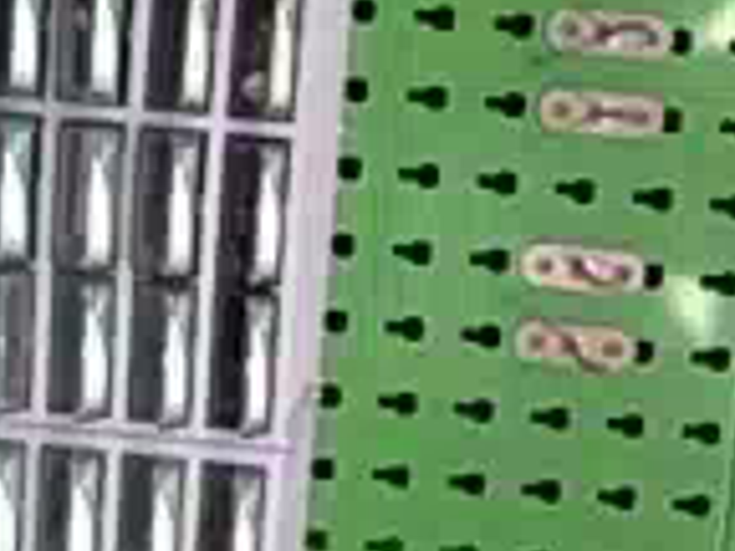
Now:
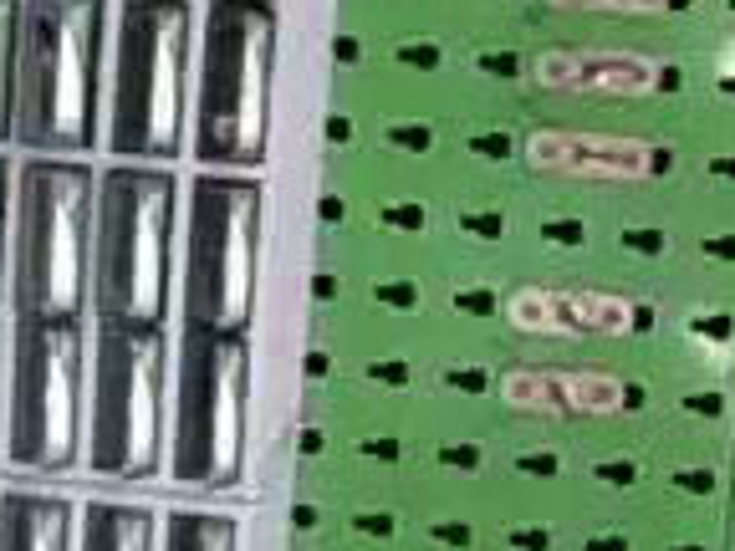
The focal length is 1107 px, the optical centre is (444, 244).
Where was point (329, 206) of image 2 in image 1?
[348, 165]
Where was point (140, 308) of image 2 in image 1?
[174, 265]
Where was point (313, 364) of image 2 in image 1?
[333, 321]
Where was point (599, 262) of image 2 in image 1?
[611, 220]
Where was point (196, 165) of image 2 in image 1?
[227, 123]
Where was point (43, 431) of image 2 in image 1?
[79, 383]
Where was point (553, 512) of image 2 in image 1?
[565, 463]
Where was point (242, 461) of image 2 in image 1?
[272, 412]
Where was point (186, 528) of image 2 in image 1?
[218, 476]
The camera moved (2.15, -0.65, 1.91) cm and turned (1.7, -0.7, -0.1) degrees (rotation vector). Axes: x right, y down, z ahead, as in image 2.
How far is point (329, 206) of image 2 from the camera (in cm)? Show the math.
Same point in image 1: (348, 165)
Lens distortion: small
Corrected for the turn = (348, 165) rotated by (-1.7, 0.7, 0.1) degrees = (362, 198)
Parallax in x = 362 - 329 = 33 px
Pixels from centre = 362 - 444 = -82 px
Depth = (focal length * move right - pixels from centre * move ahead) / parallax = (1107 * 2.15 - (-82) * 1.91) / 33 = (2380.05 - (-156.62)) / 33 = 2536.67 / 33 = 76.9 cm
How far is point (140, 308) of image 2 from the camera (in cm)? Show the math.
Same point in image 1: (174, 265)
Lens distortion: small
Corrected for the turn = (174, 265) rotated by (-1.7, 0.7, 0.1) degrees = (188, 297)
Parallax in x = 188 - 140 = 48 px
Pixels from centre = 188 - 444 = -256 px
Depth = (focal length * move right - pixels from centre * move ahead) / parallax = (1107 * 2.15 - (-256) * 1.91) / 48 = (2380.05 - (-488.96)) / 48 = 2869.01 / 48 = 59.8 cm
